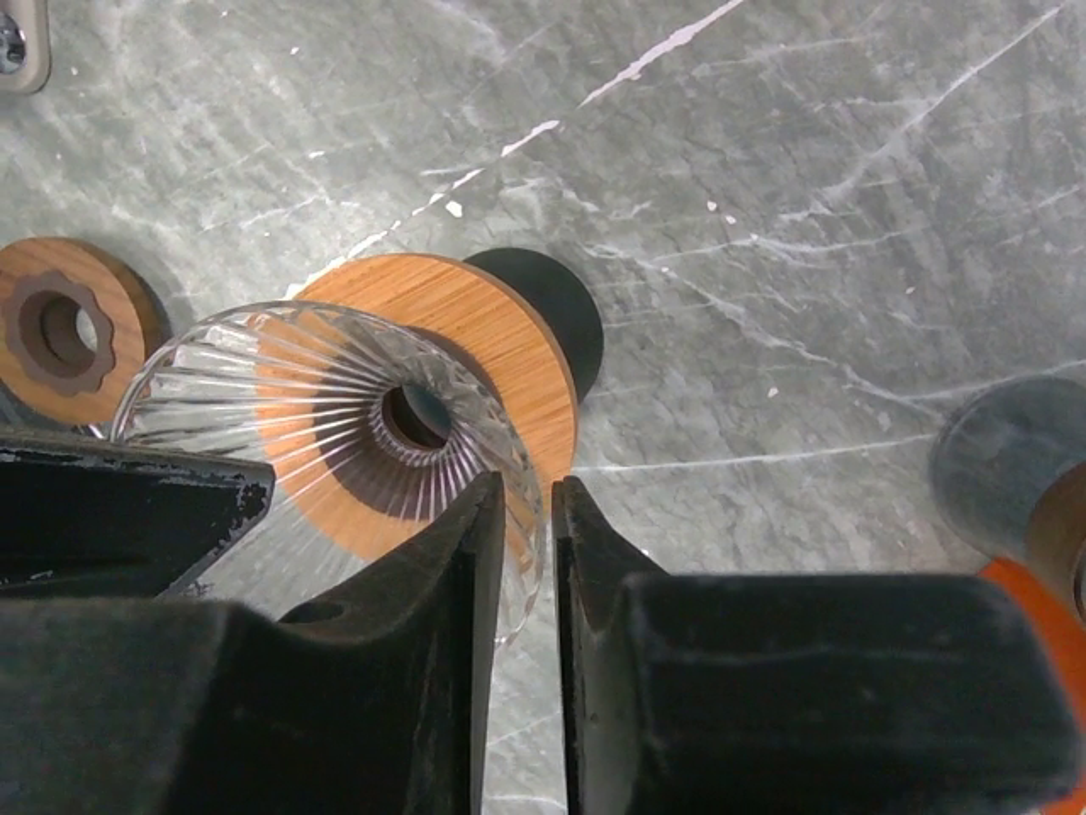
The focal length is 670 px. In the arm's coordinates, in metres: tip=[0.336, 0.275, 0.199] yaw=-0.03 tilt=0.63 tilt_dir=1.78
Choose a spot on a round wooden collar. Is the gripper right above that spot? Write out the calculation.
Round wooden collar: pixel (55, 279)
Going straight down, the gripper lands at: (571, 419)
Gap right in the image ≈ -0.286 m
Gap up in the image ≈ 0.024 m
Image right, in the arm's axes = (cos(yaw), sin(yaw)) = (cos(-0.03), sin(-0.03)) = (1.000, -0.030)
Image up, in the arm's axes = (-sin(yaw), cos(yaw)) = (0.030, 1.000)
Move = gap right * image right + gap up * image up = -0.286 * (1.000, -0.030) + 0.024 * (0.030, 1.000) = (-0.285, 0.033) m
Target = tip + move = (0.336, 0.275) + (-0.285, 0.033) = (0.051, 0.308) m
Length of the move = sqrt((-0.285)^2 + 0.033^2) = 0.287 m
Lined up (within 0.02 m)? 0.287 >= 0.02, so no
